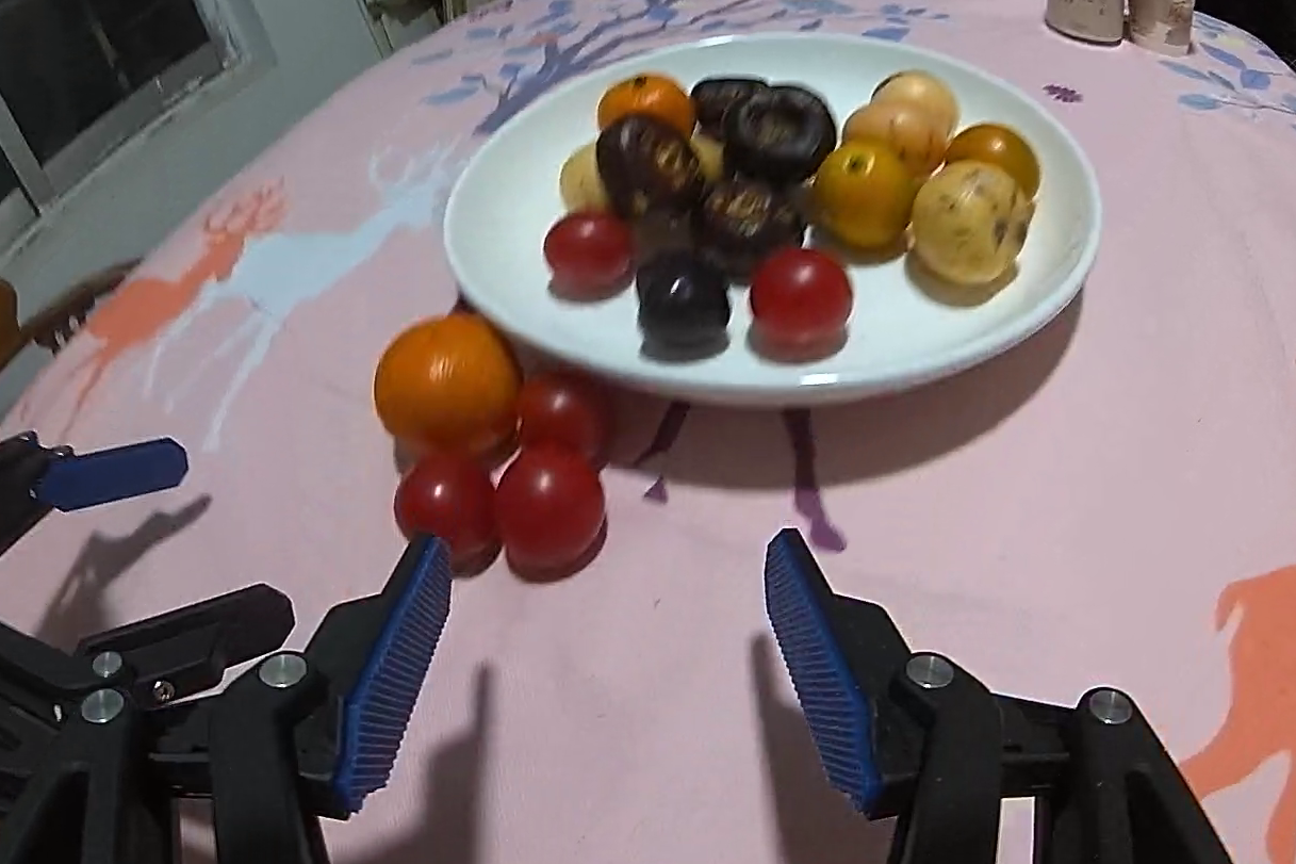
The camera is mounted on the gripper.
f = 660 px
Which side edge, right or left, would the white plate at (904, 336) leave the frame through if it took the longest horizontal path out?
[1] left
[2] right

1

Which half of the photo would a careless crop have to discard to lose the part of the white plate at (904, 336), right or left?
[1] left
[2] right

2

